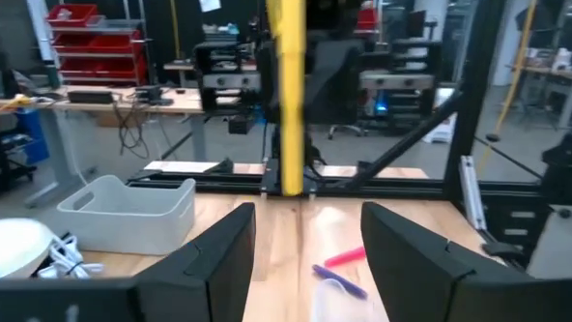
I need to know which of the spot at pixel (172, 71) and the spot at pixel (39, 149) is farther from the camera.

The spot at pixel (172, 71)

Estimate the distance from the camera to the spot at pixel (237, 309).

80 mm

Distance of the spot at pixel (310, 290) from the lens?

451 mm

